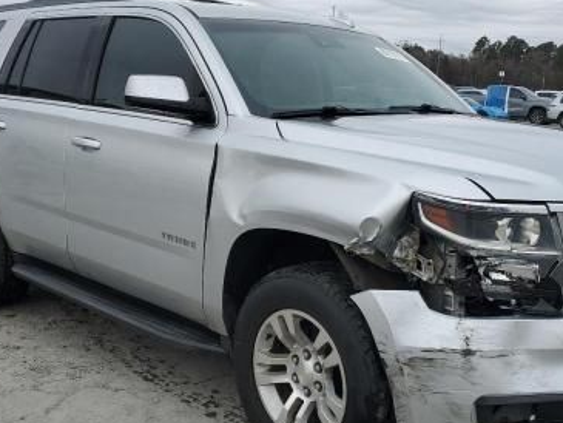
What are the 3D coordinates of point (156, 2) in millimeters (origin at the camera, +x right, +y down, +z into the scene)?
(-621, -1041, 4152)

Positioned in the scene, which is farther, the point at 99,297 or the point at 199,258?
the point at 99,297

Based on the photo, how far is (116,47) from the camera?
4.28 meters

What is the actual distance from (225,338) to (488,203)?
4.81 feet

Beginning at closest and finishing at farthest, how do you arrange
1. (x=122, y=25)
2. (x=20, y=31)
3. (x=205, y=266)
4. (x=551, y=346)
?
(x=551, y=346) < (x=205, y=266) < (x=122, y=25) < (x=20, y=31)

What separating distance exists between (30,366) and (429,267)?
2.59 metres

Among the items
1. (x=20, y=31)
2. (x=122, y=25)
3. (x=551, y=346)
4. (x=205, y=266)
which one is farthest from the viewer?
(x=20, y=31)

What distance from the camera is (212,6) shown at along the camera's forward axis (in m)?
4.22

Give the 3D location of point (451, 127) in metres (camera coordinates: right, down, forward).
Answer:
(0.77, -0.38, 3.68)

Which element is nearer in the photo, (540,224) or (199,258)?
(540,224)

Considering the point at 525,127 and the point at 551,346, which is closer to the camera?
the point at 551,346

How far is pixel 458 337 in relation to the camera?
260cm

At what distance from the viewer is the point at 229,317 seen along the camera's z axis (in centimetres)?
353

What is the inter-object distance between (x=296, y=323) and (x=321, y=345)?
0.16 m

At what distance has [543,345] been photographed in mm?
2598

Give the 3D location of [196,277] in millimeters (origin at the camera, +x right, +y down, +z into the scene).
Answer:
(-371, 288, 3582)

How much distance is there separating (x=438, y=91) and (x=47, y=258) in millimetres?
2431

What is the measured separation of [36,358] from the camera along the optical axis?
4.52 meters

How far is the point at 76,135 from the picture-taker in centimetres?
426

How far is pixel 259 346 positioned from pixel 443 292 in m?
0.91

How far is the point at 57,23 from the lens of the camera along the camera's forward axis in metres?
4.76

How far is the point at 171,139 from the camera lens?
12.2 feet

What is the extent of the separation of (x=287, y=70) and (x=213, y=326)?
1.27 meters
